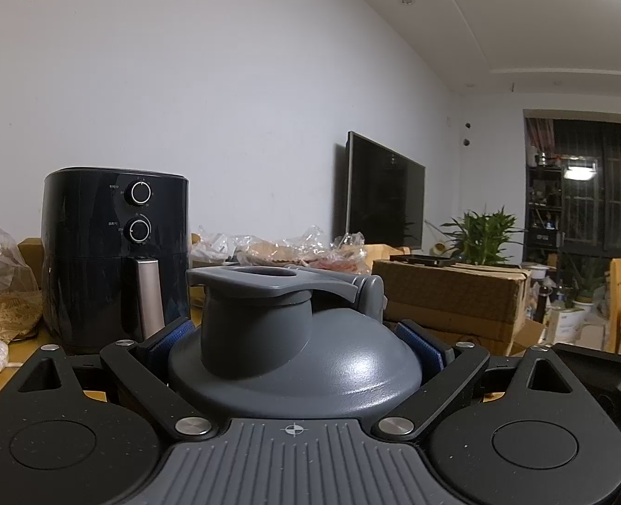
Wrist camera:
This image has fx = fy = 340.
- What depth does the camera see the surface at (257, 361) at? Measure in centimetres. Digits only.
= 8.6
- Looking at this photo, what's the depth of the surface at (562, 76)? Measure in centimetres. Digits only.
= 214.8
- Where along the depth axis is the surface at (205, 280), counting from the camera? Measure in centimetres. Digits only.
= 8.0
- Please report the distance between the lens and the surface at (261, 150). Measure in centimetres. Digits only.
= 120.7
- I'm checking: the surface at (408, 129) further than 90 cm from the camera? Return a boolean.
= True
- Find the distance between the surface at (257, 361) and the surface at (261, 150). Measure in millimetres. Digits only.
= 1200
